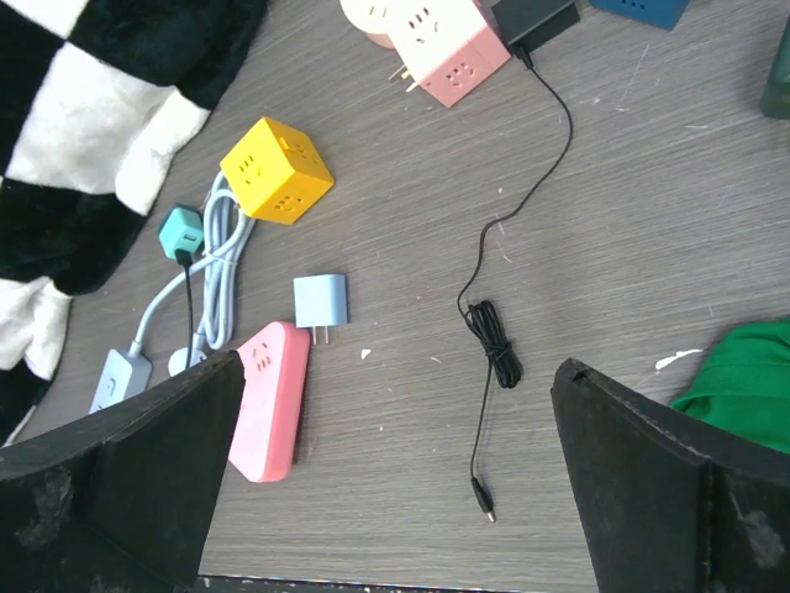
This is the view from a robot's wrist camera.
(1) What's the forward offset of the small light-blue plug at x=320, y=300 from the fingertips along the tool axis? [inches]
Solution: 7.9 inches
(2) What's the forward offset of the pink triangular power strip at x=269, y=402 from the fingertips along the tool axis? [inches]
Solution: 5.5 inches
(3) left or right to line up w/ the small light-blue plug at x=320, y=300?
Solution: Left
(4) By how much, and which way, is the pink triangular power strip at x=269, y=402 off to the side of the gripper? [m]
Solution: Left by 0.110 metres
